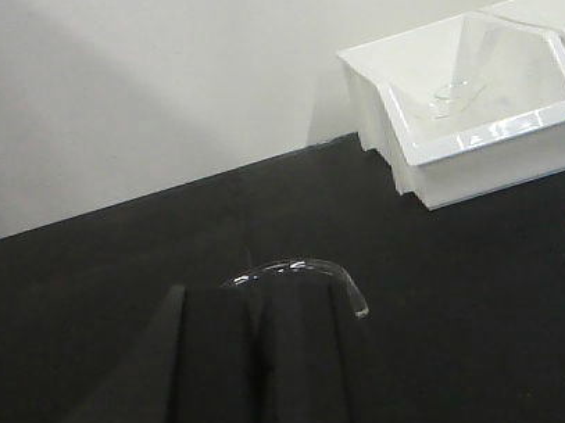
> How much greater is the camera distance to pixel 56,214 than to pixel 350,411?
a: 29.3 inches b: 17.7 inches
a
> depth of pixel 461,90
a: 60.4 inches b: 29.2 inches
b
> Who's farther from the camera here, pixel 346,162 or pixel 403,255?
a: pixel 403,255 b: pixel 346,162
b
> What's the depth of pixel 543,21 in this frame?
a: 17.5 inches b: 29.1 inches
b
> What is the distance between pixel 461,90 and pixel 56,214, measured point to point?
a: 89.0 inches b: 41.6 inches c: 190.1 inches d: 19.5 inches
d
> What's the camera's distance to pixel 525,372?
a: 15.5 inches b: 31.5 inches c: 7.6 inches
a
